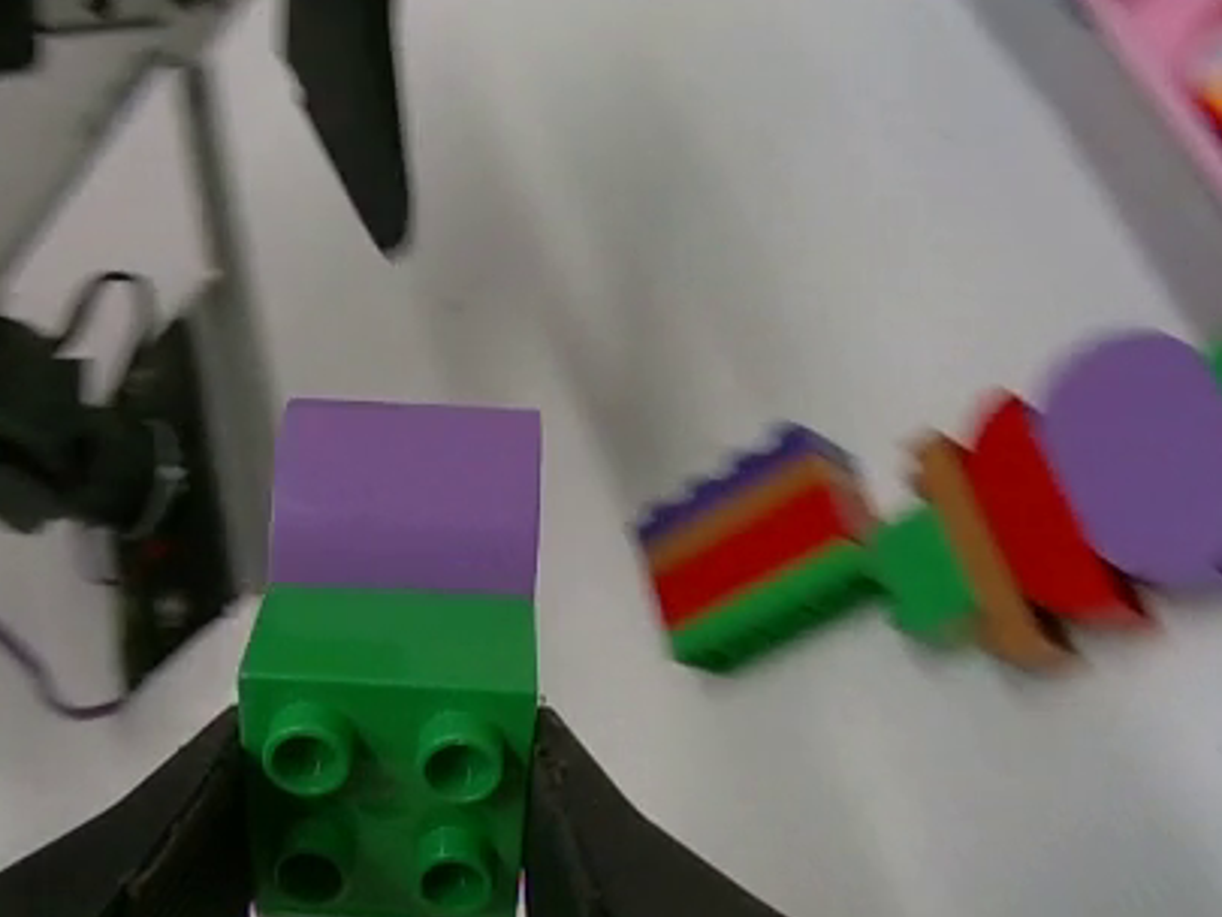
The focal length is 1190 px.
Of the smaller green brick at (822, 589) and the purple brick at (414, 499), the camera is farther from the smaller green brick.
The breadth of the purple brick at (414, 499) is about 1.2 inches.
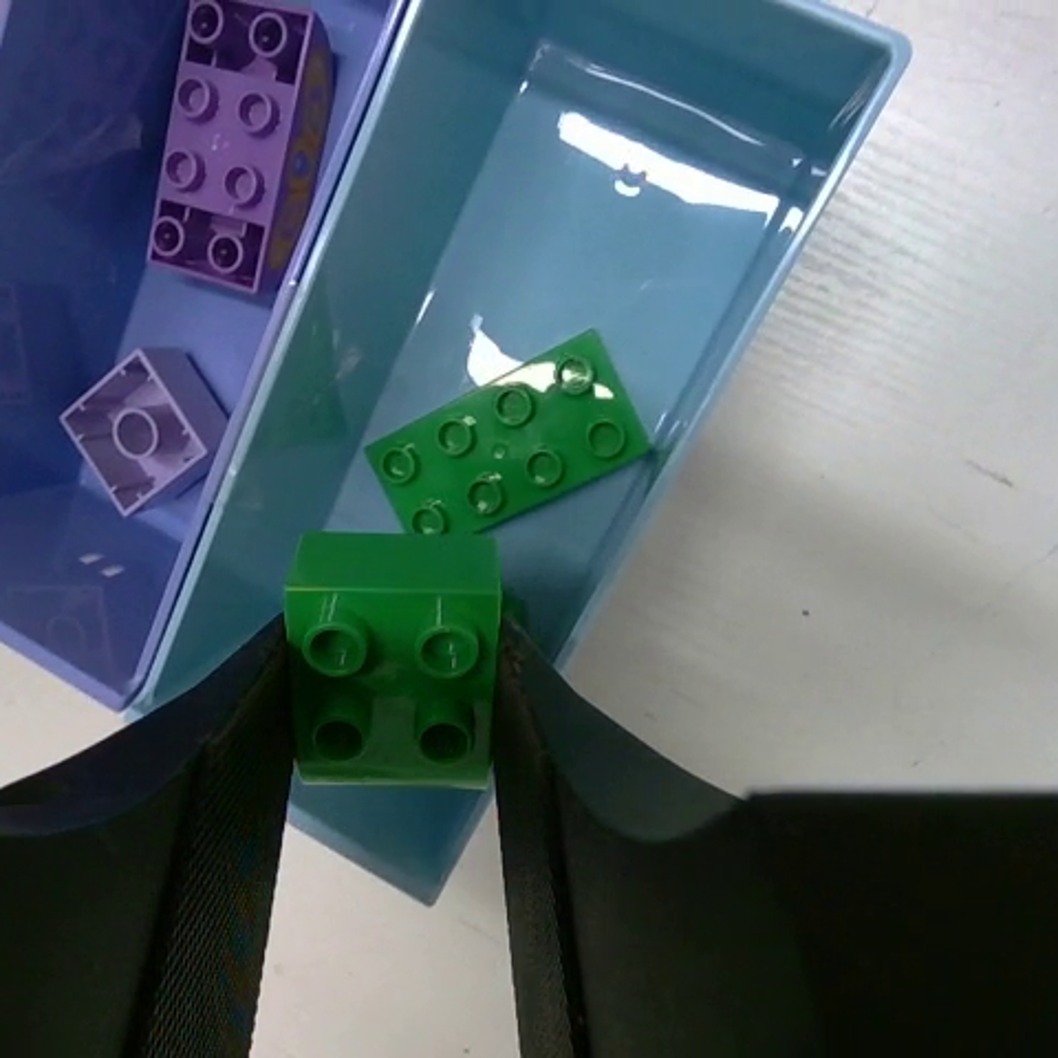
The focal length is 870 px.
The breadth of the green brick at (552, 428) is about 1.2 inches.
